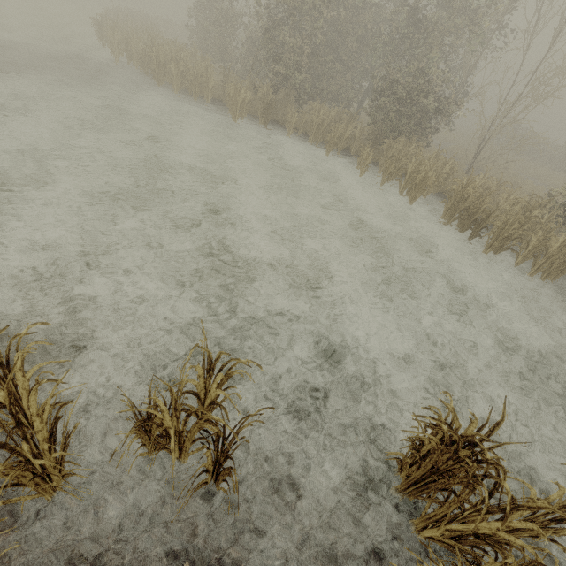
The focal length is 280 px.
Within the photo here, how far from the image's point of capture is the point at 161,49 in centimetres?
1559

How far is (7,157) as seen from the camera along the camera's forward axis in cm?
738

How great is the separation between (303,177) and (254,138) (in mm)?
4066

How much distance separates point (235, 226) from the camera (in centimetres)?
766

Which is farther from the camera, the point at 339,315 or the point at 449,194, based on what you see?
the point at 449,194

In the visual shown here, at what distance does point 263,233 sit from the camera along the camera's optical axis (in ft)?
25.5

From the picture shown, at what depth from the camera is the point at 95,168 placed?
8.10m

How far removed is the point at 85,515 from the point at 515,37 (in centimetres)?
2653

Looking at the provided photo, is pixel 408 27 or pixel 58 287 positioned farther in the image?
pixel 408 27

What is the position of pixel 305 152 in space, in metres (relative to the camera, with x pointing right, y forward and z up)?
(1.12, 14.02, 6.46)

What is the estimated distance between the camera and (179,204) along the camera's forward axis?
7.79 metres

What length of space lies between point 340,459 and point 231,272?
403 centimetres

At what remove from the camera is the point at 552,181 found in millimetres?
24219

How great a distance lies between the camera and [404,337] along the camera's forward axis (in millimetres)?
6043

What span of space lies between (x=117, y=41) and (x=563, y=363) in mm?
25949

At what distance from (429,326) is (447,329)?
0.46 metres

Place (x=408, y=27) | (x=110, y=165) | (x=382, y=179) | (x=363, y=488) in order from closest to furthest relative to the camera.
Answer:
1. (x=363, y=488)
2. (x=110, y=165)
3. (x=382, y=179)
4. (x=408, y=27)

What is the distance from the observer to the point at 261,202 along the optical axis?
357 inches

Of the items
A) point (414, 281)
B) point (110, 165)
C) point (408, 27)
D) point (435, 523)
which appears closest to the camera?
point (435, 523)

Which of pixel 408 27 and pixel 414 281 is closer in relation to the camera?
pixel 414 281

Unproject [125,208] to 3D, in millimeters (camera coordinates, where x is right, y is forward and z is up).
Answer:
(-3926, 7039, 1859)
